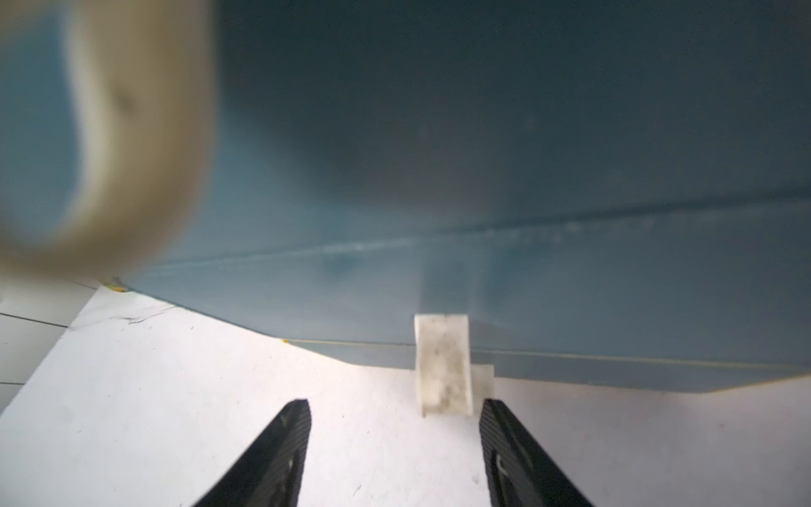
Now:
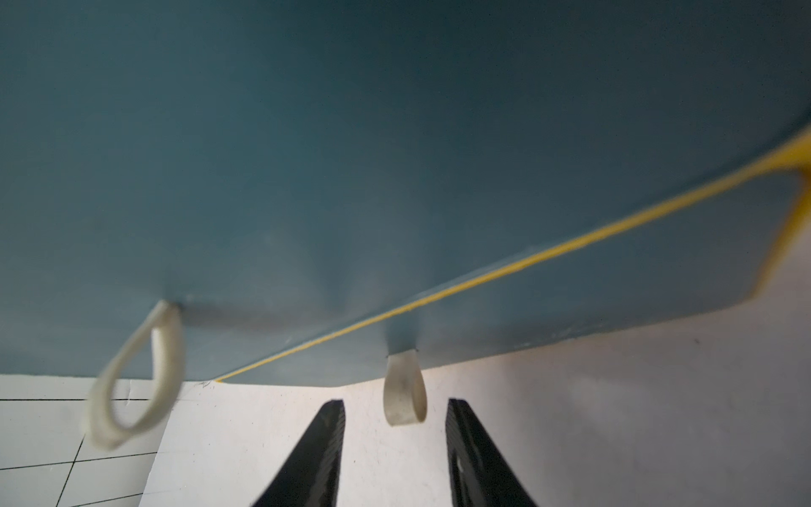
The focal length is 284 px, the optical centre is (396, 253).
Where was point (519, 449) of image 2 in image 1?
hidden
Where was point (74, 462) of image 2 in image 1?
out of view
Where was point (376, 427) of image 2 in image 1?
[398, 408]
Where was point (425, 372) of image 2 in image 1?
[455, 372]
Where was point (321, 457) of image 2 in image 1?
on the gripper
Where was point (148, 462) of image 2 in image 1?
[3, 393]
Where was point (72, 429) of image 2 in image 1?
out of view
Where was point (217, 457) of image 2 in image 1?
[156, 405]
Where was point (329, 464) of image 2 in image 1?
on the gripper
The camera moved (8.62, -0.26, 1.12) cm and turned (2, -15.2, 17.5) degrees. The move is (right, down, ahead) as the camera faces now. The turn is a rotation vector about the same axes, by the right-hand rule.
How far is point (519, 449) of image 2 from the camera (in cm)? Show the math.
Match in image 1: hidden, so can't triangulate
Depth by eye ~ 10.5 cm
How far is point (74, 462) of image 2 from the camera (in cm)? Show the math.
Match in image 1: out of view, so can't triangulate
Depth by eye ~ 43.8 cm
